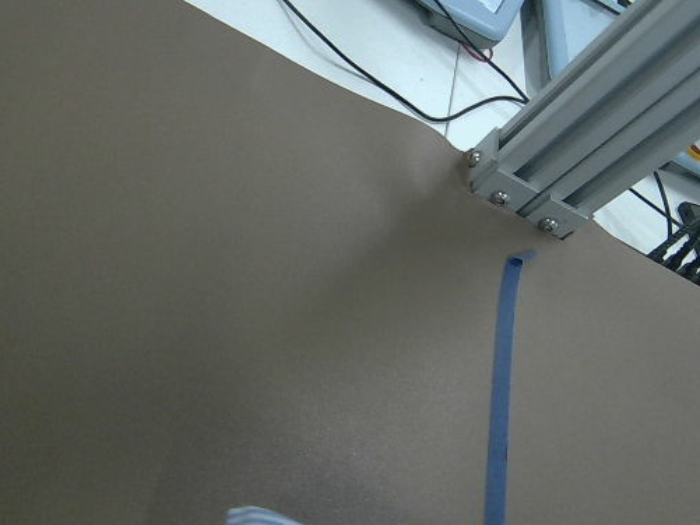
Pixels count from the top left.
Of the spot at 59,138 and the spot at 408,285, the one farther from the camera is the spot at 408,285.
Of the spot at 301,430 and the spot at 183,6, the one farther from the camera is the spot at 183,6.
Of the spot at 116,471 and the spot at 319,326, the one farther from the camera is the spot at 319,326.
